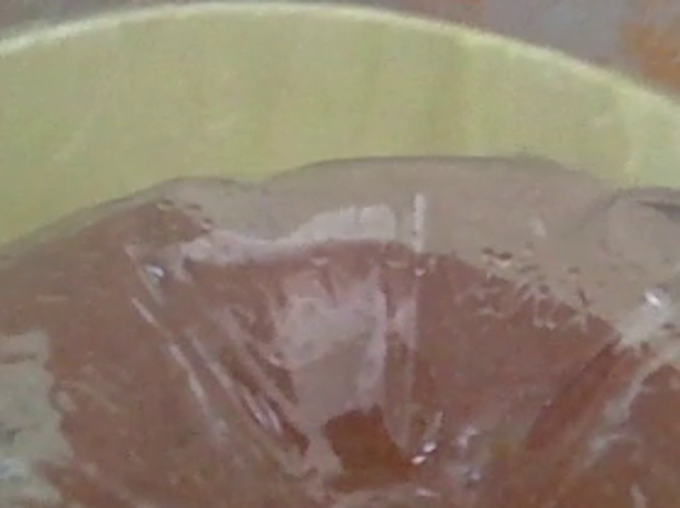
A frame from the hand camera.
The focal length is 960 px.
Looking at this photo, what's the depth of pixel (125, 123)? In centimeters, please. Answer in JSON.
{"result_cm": 19.2}
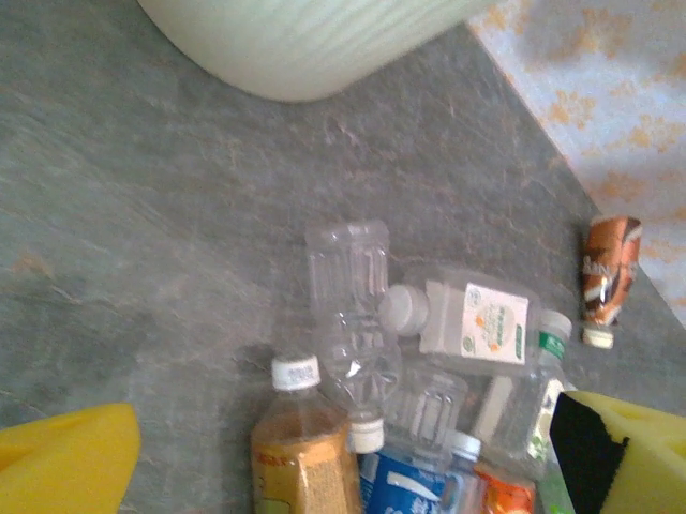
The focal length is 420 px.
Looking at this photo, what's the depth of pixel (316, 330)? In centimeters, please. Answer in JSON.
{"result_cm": 29.3}
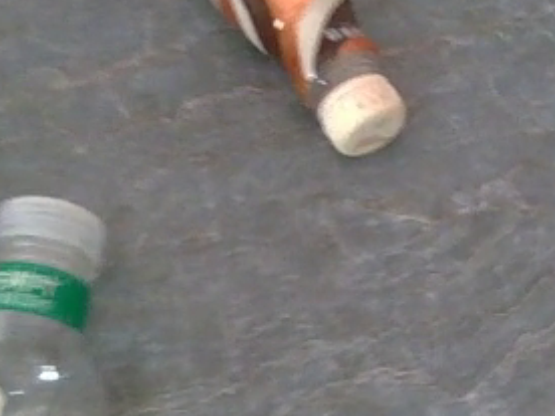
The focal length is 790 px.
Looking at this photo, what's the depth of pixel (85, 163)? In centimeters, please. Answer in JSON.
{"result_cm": 36.0}
